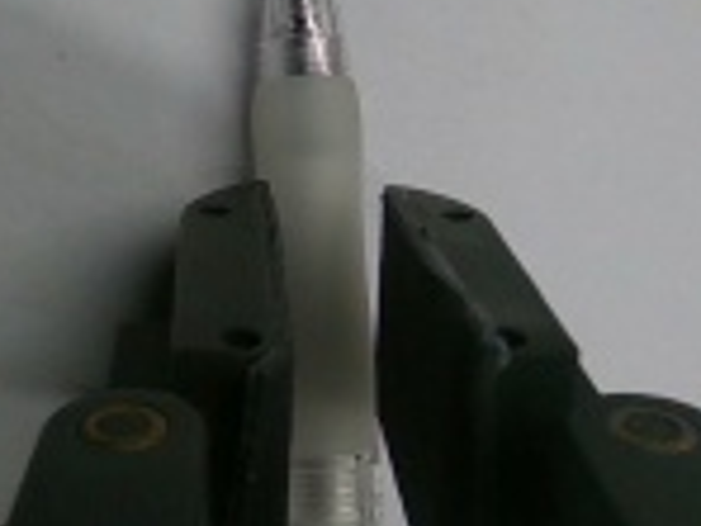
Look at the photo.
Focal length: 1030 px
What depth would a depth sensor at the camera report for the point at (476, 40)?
The camera is 13.6 centimetres from the point at (476, 40).
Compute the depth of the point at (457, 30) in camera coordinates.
The depth is 13.4 centimetres.
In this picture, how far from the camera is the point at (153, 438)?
7.0 centimetres.
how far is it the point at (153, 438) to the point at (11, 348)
Straight line: 3.4 centimetres.
